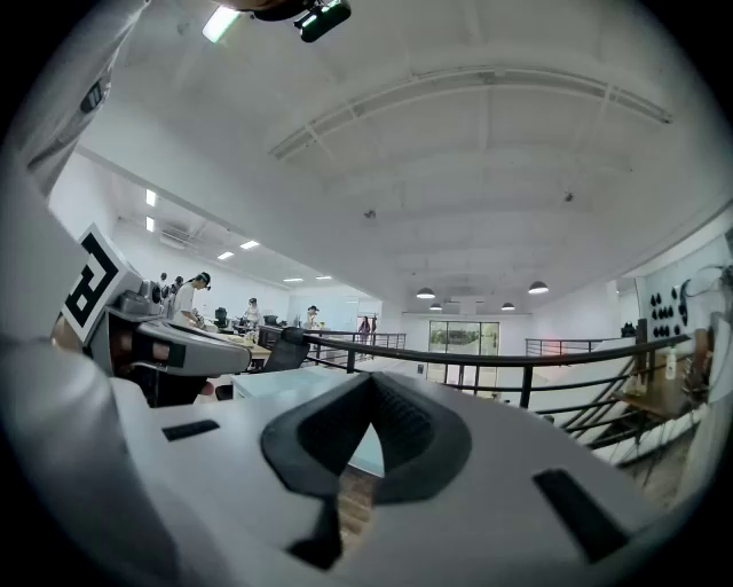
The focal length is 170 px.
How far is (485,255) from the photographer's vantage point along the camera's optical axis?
4.527m

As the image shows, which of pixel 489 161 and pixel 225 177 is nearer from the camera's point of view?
pixel 225 177

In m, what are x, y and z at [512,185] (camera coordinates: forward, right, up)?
(2.257, 2.471, 1.821)

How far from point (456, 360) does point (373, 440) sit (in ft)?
2.726

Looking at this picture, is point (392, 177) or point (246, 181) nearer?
point (246, 181)

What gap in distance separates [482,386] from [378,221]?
3898mm

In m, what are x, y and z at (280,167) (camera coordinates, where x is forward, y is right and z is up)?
(2.135, -1.394, 1.841)

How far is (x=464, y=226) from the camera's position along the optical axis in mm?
3656

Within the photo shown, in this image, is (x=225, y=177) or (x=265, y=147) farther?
(x=265, y=147)

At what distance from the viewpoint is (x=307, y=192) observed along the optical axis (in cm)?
269.9

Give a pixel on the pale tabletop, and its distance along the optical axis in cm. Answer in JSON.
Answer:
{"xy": [278, 384], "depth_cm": 89.0}

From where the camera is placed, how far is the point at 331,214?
10.903 ft

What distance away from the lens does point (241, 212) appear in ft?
5.900

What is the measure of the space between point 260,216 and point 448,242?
4324mm

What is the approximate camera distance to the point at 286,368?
1.454 m

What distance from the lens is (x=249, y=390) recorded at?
0.719 meters

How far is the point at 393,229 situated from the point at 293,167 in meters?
2.701

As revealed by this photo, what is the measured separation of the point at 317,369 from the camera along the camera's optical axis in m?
1.356

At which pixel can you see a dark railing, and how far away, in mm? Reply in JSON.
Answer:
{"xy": [518, 359], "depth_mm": 912}
